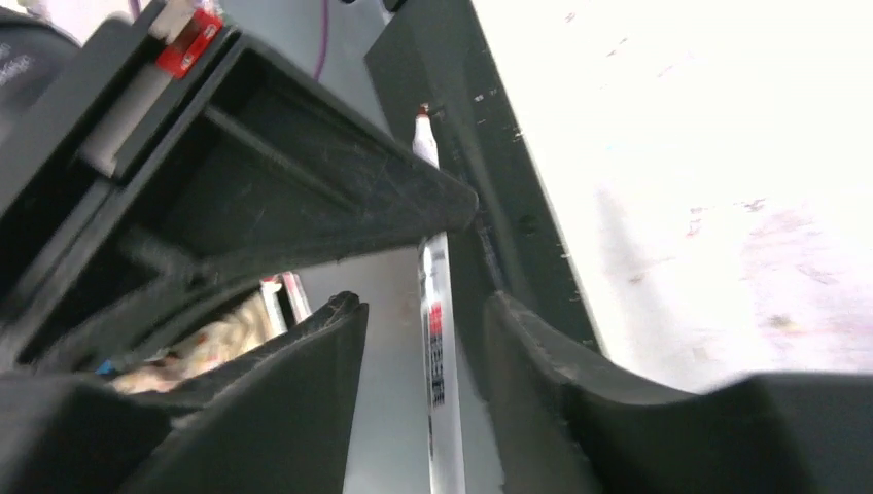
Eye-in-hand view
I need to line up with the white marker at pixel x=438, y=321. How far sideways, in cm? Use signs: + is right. 0.4
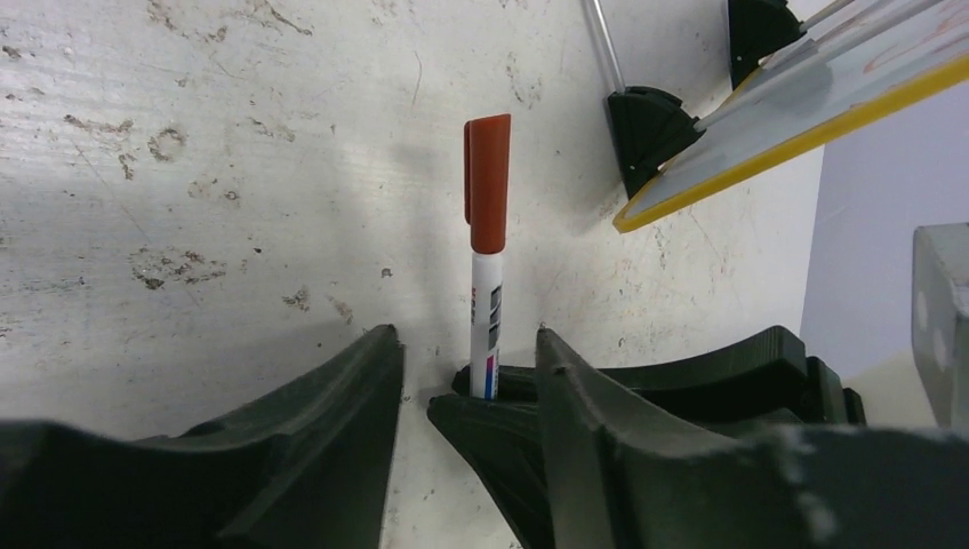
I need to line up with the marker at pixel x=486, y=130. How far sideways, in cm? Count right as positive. 0.6
